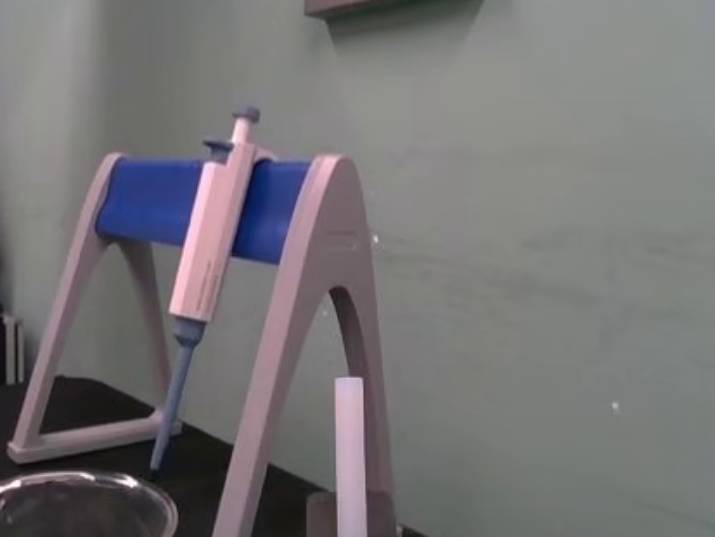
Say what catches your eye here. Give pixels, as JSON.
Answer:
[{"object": "rod", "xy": [348, 480]}]

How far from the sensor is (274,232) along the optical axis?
17.08 inches

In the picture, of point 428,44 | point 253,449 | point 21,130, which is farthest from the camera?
point 21,130

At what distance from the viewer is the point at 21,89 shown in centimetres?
163.9

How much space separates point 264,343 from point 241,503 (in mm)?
93

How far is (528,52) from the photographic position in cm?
72.7

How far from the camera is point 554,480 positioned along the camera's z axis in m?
0.725

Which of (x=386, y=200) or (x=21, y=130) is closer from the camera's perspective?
(x=386, y=200)

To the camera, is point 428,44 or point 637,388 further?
point 428,44

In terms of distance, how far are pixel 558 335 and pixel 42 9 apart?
142.4cm

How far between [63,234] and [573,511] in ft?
4.082

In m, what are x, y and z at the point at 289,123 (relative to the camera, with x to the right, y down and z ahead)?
(-0.098, -0.208, 0.976)

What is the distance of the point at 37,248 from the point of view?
1619 mm

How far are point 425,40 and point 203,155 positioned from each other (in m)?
0.465

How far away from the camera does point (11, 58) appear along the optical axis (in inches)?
65.89

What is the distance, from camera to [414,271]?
2.748 feet

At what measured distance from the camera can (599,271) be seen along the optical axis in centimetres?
68.7

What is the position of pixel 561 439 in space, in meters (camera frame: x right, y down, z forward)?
(0.209, 0.176, 0.718)
